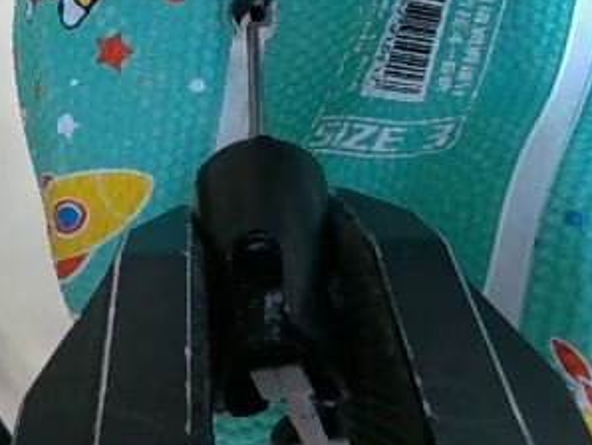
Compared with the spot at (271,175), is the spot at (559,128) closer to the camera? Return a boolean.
False

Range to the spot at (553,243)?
Around 12 cm

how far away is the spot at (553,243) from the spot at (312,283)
Around 5 cm

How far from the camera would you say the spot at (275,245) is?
Around 9 cm

